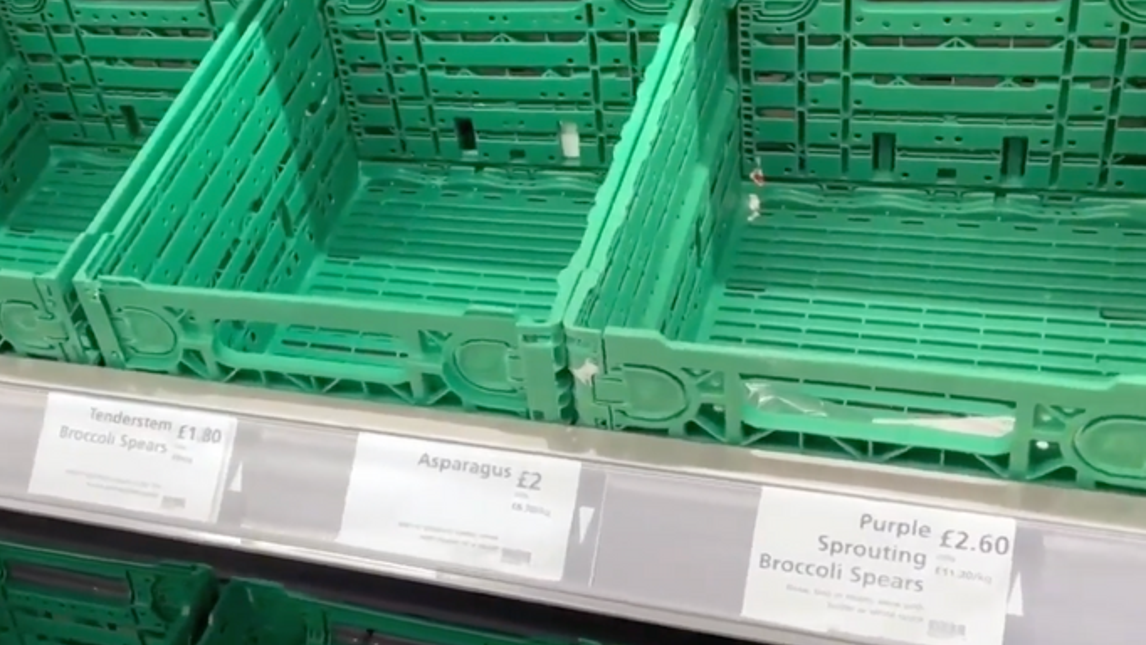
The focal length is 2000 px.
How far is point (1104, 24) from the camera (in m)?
1.119
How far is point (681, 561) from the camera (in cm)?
92.0
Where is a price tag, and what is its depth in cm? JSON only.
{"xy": [883, 571], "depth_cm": 88.5}
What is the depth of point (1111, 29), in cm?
112.0
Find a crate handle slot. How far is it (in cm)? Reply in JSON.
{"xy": [879, 415], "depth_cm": 91.0}
